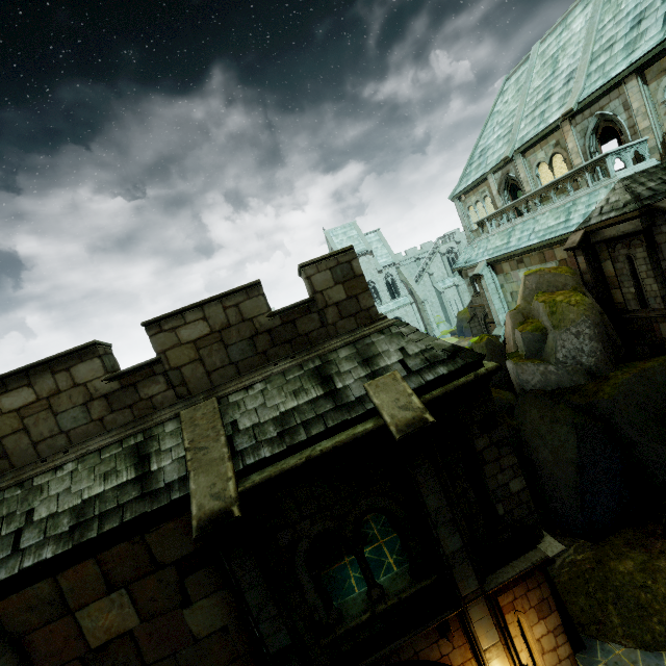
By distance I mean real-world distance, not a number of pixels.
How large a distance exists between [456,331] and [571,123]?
32.2 metres

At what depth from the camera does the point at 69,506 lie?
627 centimetres

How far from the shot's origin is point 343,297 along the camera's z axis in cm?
795

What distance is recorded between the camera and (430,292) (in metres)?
54.2

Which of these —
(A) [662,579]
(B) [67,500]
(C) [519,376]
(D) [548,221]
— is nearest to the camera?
(B) [67,500]

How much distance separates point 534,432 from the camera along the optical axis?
47.6 ft

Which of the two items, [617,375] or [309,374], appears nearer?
[309,374]

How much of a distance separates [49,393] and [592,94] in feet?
76.1

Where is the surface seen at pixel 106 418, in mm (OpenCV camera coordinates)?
(-4814, 1826, 7082)

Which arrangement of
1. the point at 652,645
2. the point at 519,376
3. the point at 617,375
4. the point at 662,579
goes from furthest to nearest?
the point at 519,376
the point at 617,375
the point at 662,579
the point at 652,645

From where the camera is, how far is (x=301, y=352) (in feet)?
25.5

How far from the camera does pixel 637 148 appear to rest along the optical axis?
46.5 feet

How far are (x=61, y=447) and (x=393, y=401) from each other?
6947 millimetres

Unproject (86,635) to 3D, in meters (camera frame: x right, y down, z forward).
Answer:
(-4.33, 5.32, 5.86)

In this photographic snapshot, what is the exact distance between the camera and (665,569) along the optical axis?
10.3 m

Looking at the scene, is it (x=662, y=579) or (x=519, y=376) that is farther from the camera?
(x=519, y=376)

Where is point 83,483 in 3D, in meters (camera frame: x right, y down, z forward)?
(-4.85, 2.93, 6.48)

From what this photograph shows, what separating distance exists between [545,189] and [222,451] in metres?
19.4

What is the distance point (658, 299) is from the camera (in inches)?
527

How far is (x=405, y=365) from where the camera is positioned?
7316 mm

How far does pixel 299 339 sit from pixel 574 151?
61.7 feet

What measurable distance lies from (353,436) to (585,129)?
19678 mm

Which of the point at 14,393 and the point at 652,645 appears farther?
the point at 652,645
